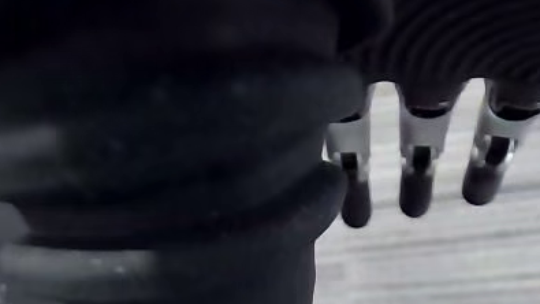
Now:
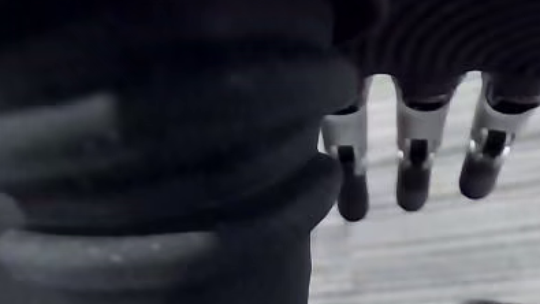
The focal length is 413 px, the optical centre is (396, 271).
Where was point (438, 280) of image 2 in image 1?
out of view
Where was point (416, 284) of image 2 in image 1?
out of view
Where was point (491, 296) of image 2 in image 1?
out of view
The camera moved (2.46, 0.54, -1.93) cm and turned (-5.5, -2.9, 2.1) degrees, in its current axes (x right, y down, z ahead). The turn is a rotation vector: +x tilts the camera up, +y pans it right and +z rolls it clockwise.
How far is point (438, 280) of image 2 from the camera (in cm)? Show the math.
Match in image 1: out of view, so can't triangulate
Estimated depth ≈ 59.7 cm
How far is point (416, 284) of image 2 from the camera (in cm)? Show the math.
Match in image 1: out of view, so can't triangulate
Estimated depth ≈ 60.5 cm
